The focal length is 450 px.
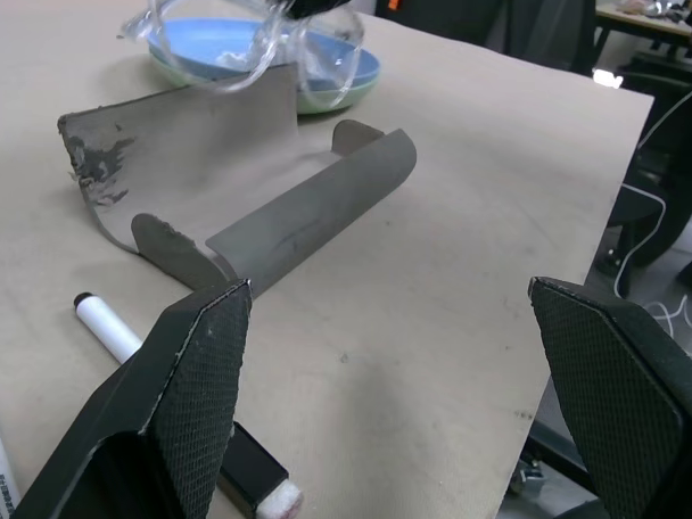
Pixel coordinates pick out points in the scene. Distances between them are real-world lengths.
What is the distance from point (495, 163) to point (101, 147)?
0.245 metres

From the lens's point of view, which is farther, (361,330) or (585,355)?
(361,330)

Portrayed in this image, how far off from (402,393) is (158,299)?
97mm

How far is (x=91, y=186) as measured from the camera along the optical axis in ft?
0.618

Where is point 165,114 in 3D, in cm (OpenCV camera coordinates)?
(-8.2, -6.6, 20.4)

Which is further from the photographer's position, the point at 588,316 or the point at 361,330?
the point at 361,330

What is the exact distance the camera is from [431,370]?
0.528 ft

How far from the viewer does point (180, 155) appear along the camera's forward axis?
22.1 cm

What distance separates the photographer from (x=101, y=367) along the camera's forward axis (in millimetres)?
145

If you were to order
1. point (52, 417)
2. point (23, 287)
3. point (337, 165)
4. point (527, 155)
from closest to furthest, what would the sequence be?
point (52, 417), point (23, 287), point (337, 165), point (527, 155)

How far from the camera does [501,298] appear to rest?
19.9 cm

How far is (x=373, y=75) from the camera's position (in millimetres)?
352

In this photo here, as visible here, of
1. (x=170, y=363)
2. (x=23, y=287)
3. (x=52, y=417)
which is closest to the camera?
(x=170, y=363)

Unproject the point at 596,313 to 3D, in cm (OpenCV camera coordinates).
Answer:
(4.3, 0.9, 7.6)

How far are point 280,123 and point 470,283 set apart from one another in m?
0.155

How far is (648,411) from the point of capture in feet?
0.206

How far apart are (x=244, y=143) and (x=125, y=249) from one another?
97 millimetres

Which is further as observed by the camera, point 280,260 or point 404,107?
point 404,107

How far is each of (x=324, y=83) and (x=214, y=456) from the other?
29.0 centimetres

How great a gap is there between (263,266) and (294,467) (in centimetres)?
7.1

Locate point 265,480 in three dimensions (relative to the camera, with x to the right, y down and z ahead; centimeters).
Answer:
(-2.0, 5.5, 11.2)

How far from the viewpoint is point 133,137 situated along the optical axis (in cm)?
19.5

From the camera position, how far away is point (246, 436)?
12.0 centimetres
